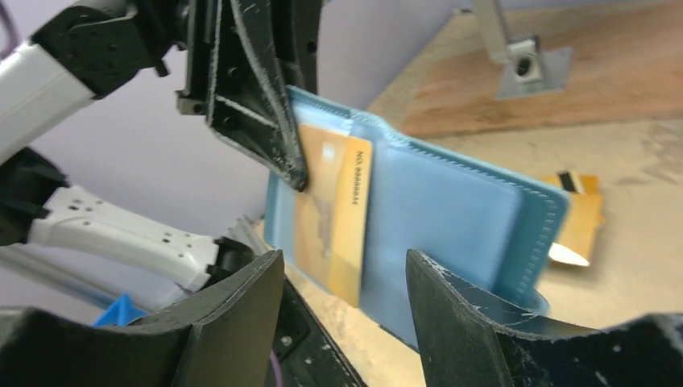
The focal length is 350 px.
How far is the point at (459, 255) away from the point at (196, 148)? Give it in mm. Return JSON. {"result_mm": 678}
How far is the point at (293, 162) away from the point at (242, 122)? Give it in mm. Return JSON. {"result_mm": 56}
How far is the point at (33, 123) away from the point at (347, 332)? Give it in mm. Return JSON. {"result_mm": 406}
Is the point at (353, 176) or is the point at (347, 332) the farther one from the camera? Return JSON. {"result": "point at (347, 332)"}
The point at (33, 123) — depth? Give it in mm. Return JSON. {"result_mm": 292}
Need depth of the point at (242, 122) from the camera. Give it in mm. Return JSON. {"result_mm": 213}
